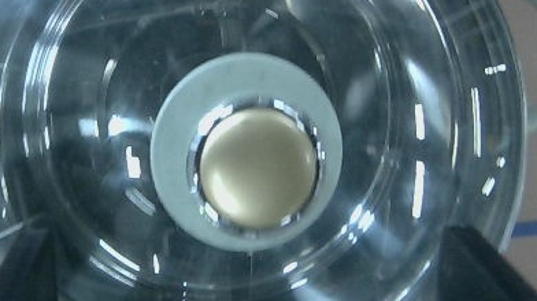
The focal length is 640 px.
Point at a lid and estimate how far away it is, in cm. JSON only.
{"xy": [232, 64], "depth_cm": 21.1}
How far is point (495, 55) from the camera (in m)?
0.26
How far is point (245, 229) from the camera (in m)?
0.20
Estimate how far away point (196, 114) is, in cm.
20.8
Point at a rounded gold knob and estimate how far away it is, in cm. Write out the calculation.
Location: (259, 163)
Opposite edges: (215, 125), (299, 209)
Size in the image = √((299 - 215)² + (209 - 125)²) = 119 px
True size ≈ 3.8 cm
Depth = focal length · true size / size in the image = 640 · 3.8 / 119 = 20.4 cm
